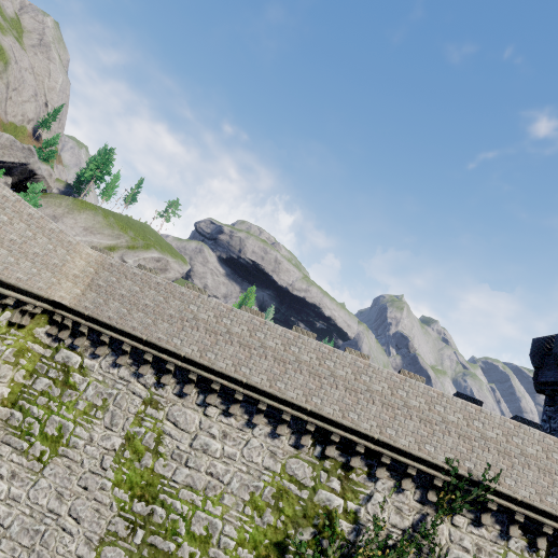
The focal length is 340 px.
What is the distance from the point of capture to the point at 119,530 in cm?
1246

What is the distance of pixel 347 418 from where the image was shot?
1306 cm

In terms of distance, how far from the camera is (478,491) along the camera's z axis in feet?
40.0

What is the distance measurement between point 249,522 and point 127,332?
336 inches

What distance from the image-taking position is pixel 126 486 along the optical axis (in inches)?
507

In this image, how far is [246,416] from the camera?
13.6 meters

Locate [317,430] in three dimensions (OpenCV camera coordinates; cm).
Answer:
(150, 592, 1340)

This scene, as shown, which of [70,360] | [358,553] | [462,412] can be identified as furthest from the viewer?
[70,360]

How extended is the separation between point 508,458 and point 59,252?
18.8 m

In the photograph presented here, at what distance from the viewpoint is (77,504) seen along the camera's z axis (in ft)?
41.7

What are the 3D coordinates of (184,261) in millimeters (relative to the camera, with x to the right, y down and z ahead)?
(-18031, -3364, 66494)

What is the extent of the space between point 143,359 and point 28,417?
4.86 meters

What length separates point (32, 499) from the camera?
12.8 m

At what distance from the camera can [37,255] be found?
12.7 metres

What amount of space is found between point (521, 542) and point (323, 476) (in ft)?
24.2

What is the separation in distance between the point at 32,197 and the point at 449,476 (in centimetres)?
2485

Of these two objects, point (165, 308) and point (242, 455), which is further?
point (165, 308)

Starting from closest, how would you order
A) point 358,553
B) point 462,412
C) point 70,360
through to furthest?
point 358,553 → point 462,412 → point 70,360

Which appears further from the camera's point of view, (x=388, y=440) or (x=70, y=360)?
(x=70, y=360)

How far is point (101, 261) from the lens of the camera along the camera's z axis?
15.1 m

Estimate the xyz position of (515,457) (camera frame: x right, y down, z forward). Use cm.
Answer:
(878, 663, 1258)

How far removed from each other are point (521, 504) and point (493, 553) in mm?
1981
